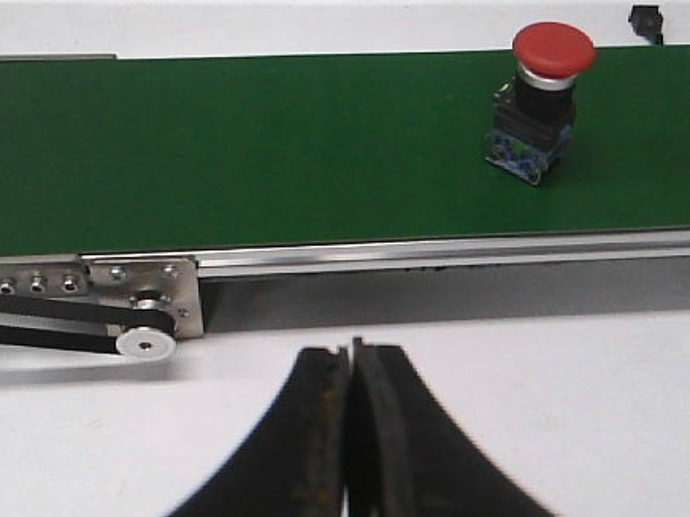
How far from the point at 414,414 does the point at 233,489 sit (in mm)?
27

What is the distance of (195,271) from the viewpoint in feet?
1.24

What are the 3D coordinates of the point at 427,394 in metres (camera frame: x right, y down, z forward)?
(0.011, 0.018, 0.102)

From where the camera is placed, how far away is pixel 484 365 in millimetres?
420

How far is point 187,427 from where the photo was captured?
39.2 centimetres

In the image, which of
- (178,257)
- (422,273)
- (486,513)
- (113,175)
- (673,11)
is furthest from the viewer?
(673,11)

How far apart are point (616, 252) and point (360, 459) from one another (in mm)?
322

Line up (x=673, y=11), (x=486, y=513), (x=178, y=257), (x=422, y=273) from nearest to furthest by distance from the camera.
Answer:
(x=486, y=513) < (x=178, y=257) < (x=422, y=273) < (x=673, y=11)

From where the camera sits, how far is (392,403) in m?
0.10

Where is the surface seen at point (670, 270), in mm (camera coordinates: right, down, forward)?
(194, 7, 465)

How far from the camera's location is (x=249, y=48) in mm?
584

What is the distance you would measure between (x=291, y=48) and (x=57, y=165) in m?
0.24

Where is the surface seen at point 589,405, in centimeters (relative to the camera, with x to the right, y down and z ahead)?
(12.6, 7.6, 40.7)

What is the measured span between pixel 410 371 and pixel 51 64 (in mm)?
411

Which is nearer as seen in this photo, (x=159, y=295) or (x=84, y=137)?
(x=159, y=295)

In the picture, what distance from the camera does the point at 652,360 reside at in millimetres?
425

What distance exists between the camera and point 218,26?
0.60 meters

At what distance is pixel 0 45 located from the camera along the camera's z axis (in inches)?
22.62

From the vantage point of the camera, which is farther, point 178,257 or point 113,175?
point 113,175

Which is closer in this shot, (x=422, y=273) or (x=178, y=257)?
(x=178, y=257)

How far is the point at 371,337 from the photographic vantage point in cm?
43.1

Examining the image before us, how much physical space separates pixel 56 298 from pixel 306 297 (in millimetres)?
135

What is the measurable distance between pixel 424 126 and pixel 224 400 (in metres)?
0.18
